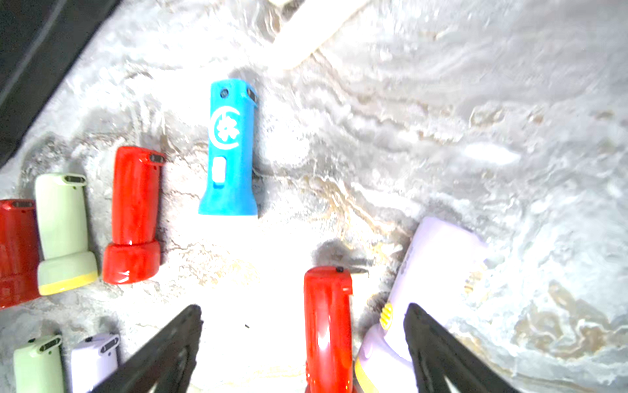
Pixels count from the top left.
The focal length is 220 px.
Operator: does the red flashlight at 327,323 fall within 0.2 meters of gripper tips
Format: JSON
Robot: {"estimate": true}
